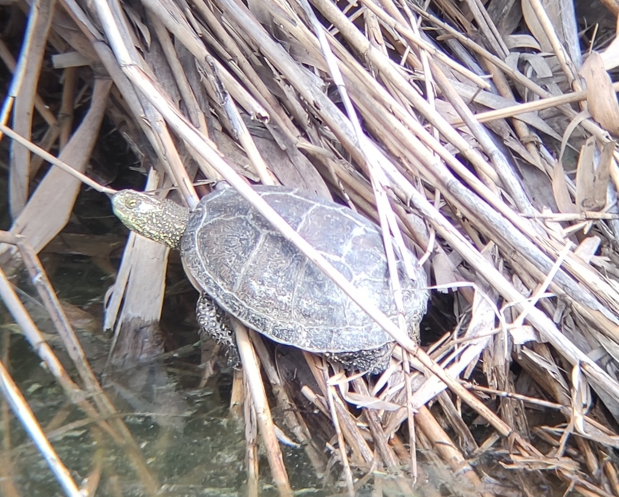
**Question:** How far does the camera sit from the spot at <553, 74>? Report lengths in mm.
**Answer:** The range from the camera to the spot at <553, 74> is 455 mm.

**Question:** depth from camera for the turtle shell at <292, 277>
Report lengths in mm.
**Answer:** The distance between the lens and the turtle shell at <292, 277> is 382 mm.

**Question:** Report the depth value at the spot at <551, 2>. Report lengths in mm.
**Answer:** The spot at <551, 2> appears at a camera distance of 450 mm.

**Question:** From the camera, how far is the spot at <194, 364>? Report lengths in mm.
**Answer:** The camera is separated from the spot at <194, 364> by 428 mm.

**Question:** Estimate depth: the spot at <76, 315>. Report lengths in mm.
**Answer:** The z-distance from the camera to the spot at <76, 315> is 438 mm.

